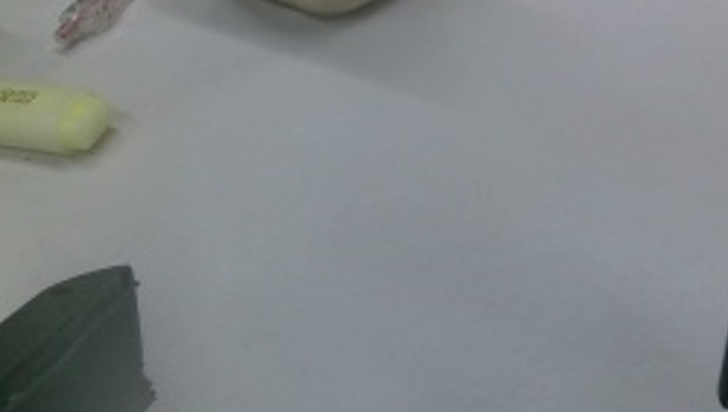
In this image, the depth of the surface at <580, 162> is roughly 8 inches.
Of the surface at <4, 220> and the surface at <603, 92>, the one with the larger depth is the surface at <603, 92>.
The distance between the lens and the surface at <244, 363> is 6 inches.
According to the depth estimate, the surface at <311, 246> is 7 inches from the camera.
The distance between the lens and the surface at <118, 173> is 8 inches.
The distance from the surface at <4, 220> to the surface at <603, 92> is 8 inches.
